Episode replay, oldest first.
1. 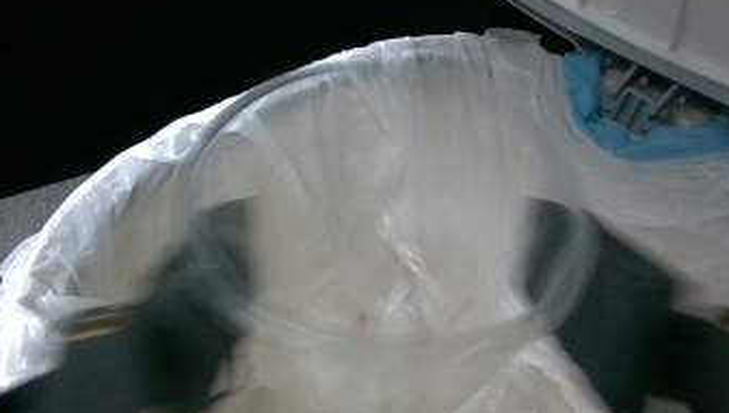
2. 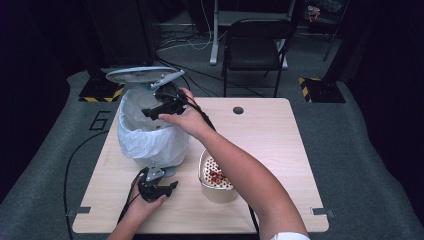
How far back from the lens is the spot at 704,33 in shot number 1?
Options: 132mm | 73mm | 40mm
132mm
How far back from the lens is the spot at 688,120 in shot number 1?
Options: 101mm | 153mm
153mm
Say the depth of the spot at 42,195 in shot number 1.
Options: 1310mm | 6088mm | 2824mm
1310mm
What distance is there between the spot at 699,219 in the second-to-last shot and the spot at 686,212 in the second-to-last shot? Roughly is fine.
4mm
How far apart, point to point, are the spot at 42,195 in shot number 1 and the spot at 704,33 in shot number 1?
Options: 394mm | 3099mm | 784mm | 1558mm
1558mm
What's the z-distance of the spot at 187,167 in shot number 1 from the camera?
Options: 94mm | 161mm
161mm
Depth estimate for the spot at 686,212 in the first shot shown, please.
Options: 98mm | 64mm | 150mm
150mm
